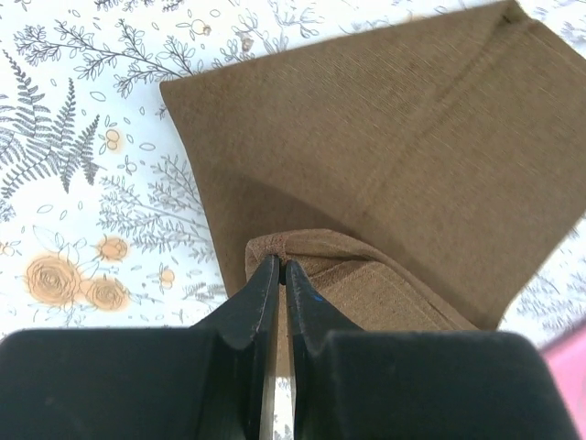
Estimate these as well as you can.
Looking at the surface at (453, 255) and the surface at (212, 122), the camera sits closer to the surface at (212, 122).
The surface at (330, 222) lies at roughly 0.264 m from the camera.
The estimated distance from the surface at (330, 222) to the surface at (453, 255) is 0.104 m.
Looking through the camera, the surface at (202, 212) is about 0.266 m away.
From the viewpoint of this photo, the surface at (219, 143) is 0.241 m away.
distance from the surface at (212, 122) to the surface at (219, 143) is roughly 0.014 m
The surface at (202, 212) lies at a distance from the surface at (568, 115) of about 0.272 m.
